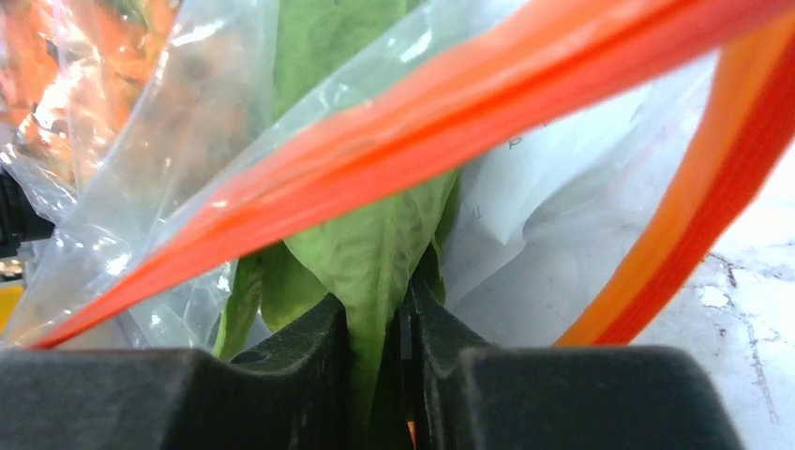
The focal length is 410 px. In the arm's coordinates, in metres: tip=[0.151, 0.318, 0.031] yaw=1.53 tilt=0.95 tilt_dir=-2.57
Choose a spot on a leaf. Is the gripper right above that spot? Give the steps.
Leaf: pixel (360, 250)
Where the gripper would land: (413, 267)
Gap right in the picture ≈ 0.017 m, after correcting for the viewing angle (in raw pixels, the point is left of the landing spot)
Gap up in the picture ≈ 0.018 m
Picture right, in the arm's axes = (cos(yaw), sin(yaw)) = (cos(1.53), sin(1.53)) = (0.041, 0.999)
Picture up, in the arm's axes = (-sin(yaw), cos(yaw)) = (-0.999, 0.041)
Move = gap right × picture right + gap up × picture up = 0.017 × (0.041, 0.999) + 0.018 × (-0.999, 0.041) = (-0.017, 0.018) m
New position = tip + move = (0.151, 0.318) + (-0.017, 0.018) = (0.134, 0.336) m
Distance to move = √((-0.017)² + 0.018²) = 0.025 m
Lined up (within 0.02 m)? 0.025 ≥ 0.02, so no
